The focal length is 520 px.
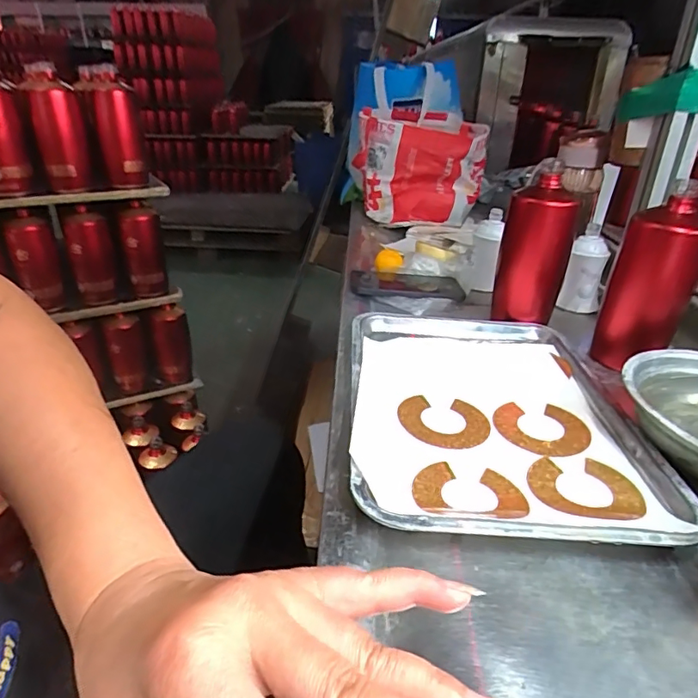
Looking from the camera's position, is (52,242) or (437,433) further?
(52,242)

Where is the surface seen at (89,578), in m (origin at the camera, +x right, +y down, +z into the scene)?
(-0.107, 0.095, 0.214)

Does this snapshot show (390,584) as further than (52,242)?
No

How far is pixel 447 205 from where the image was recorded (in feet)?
3.730

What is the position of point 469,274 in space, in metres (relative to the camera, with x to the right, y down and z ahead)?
(0.189, -0.117, 0.811)

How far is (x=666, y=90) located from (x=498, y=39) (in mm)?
1139

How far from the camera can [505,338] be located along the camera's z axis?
0.631 m

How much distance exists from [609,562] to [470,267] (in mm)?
530

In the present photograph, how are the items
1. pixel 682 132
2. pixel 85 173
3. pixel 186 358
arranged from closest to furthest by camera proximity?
1. pixel 682 132
2. pixel 85 173
3. pixel 186 358

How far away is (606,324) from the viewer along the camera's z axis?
602 mm

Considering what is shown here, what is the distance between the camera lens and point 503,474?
418 mm

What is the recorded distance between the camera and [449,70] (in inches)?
46.30

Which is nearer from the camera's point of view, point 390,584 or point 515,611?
point 390,584

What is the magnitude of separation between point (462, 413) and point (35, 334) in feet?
1.167

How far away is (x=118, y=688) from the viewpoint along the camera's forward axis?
170mm

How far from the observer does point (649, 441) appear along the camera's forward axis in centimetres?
44.7

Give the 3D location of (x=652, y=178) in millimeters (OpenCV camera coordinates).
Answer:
(399, -224, 678)

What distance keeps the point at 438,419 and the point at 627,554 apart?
18.1 centimetres

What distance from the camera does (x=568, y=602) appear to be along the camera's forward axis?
0.321 metres

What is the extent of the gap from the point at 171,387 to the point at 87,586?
3.395ft

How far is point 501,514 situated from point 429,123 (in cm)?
103.0

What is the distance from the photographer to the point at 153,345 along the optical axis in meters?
1.153

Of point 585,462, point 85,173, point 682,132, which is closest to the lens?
point 585,462
